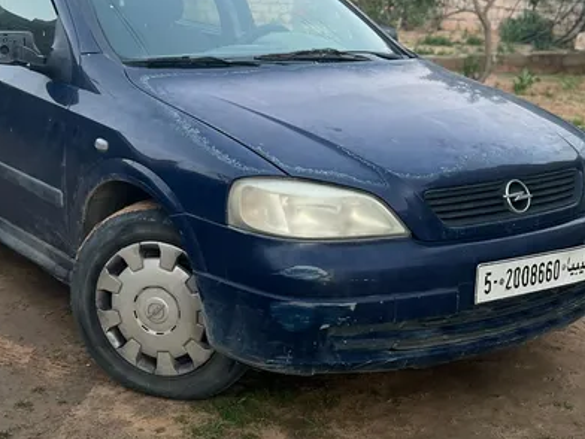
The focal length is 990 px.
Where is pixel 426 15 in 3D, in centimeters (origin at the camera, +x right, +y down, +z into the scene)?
(161, -247, 1212)

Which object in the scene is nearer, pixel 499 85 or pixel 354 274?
pixel 354 274

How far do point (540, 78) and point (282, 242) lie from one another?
10.4 meters

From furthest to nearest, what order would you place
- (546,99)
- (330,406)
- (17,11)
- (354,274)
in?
(546,99), (17,11), (330,406), (354,274)

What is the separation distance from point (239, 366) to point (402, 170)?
88 cm

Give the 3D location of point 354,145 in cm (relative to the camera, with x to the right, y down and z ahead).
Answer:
(20, -24, 327)

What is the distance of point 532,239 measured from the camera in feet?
11.0

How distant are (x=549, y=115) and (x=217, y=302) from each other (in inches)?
65.2

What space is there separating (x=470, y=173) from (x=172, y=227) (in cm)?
101

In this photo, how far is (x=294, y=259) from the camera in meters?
3.04

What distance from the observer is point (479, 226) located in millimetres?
3237

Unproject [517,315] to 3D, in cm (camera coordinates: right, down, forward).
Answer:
(76, 33, 344)

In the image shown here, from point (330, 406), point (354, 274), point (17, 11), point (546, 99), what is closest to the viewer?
point (354, 274)

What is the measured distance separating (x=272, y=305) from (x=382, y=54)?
1792 millimetres

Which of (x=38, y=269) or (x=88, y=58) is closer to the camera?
(x=88, y=58)

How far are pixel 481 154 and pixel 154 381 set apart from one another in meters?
1.39

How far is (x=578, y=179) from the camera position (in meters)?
3.63

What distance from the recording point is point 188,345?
3455 millimetres

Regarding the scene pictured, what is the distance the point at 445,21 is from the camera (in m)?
17.9

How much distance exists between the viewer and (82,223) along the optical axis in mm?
3767

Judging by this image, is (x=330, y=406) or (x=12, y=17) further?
(x=12, y=17)

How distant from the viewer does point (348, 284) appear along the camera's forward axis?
9.98 feet

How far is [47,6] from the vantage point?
404 centimetres
